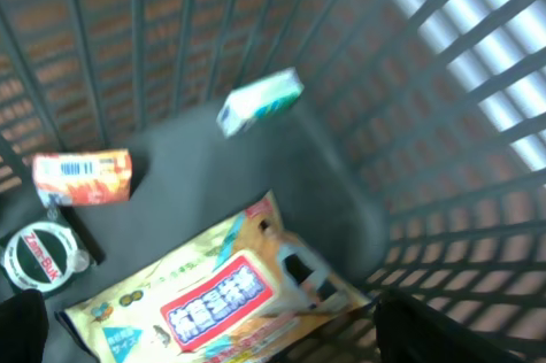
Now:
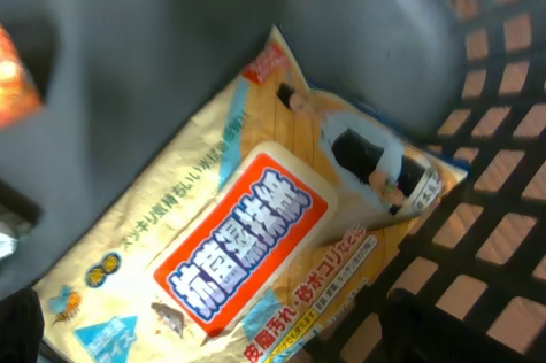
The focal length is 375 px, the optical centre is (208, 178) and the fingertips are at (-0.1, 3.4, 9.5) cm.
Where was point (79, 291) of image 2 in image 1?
[113, 306]
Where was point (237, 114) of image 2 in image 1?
[233, 231]
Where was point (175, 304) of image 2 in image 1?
[167, 329]
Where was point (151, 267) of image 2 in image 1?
[160, 304]
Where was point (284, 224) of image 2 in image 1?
[244, 299]
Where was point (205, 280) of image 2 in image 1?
[189, 320]
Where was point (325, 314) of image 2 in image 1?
[256, 355]
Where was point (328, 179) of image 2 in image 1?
[276, 279]
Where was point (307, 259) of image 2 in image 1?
[253, 323]
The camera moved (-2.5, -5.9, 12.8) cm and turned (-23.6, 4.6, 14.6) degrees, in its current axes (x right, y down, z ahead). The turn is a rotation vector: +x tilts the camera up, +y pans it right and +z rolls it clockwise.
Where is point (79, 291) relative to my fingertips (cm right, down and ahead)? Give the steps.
Same point in image 1: (113, 306)
Lens distortion: small
With the camera's turn undone = (113, 306) rotated by (23.6, -4.6, -14.6) degrees = (102, 172)
Disparity in y = 172 − 291 = -119 px
Pixels from centre = 172 − 178 = -6 px
Depth = (focal length × move down − pixels from centre × move ahead) / disparity = (375 × (-5.9) − (-6) × 12.8) / (-119) = (-2212.5 − (-76.8)) / (-119) = -2135.7 / (-119) = 17.9 cm
Right of the camera = (x − centre x) × depth / focal length = (79 − 208) × 17.9 / 375 = -6.2 cm
Down from the camera = (y − centre y) × depth / focal length = (291 − 178) × 17.9 / 375 = 5.4 cm
From the fingertips = (right, down, depth) − fingertips = (-6.2, 5.4, 17.9) − (-0.1, 3.4, 9.5) = (-6.1, 2.0, 8.4) cm
Is that point where the fingertips would close? no
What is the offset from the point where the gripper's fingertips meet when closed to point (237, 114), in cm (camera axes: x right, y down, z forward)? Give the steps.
Same point in image 1: (233, 231)
Lens distortion: small
With the camera's turn undone = (233, 231) rotated by (23.6, -4.6, -14.6) degrees = (196, 71)
Disparity in y = 71 − 114 = -43 px
Pixels from centre = 71 − 178 = -107 px
Depth = (focal length × move down − pixels from centre × move ahead) / disparity = (375 × (-5.9) − (-107) × 12.8) / (-43) = (-2212.5 − (-1369.6)) / (-43) = -842.9 / (-43) = 19.6 cm
Right of the camera = (x − centre x) × depth / focal length = (237 − 208) × 19.6 / 375 = 1.5 cm
Down from the camera = (y − centre y) × depth / focal length = (114 − 178) × 19.6 / 375 = -3.3 cm
From the fingertips = (right, down, depth) − fingertips = (1.5, -3.3, 19.6) − (-0.1, 3.4, 9.5) = (1.6, -6.7, 10.1) cm
Is that point where the fingertips would close? no
